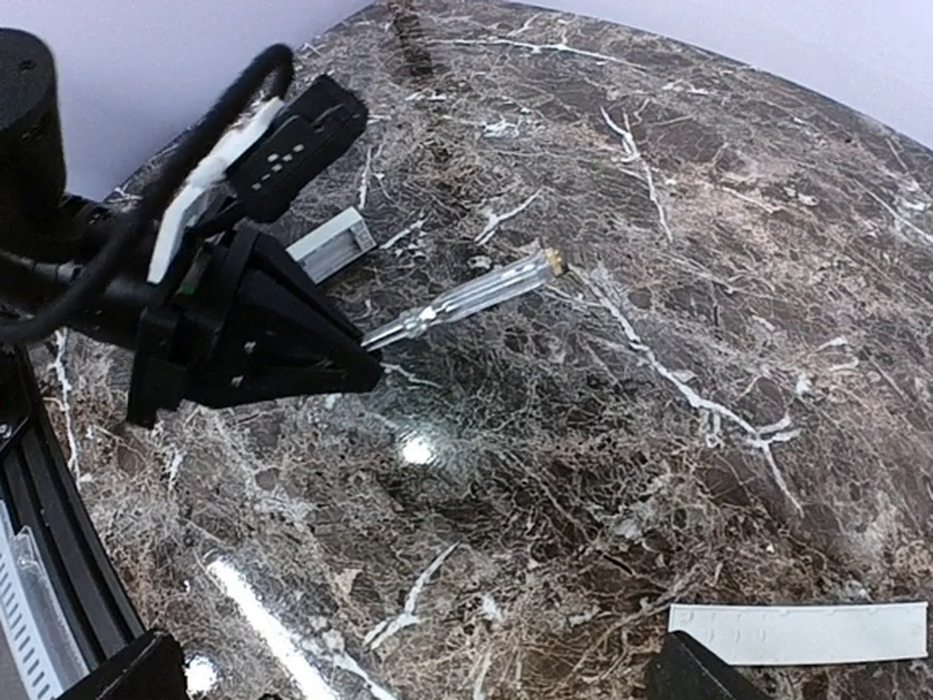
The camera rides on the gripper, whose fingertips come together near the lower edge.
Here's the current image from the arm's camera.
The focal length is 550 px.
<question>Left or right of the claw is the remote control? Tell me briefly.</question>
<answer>Left!</answer>
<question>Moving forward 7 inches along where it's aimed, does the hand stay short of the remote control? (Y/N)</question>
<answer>Y</answer>
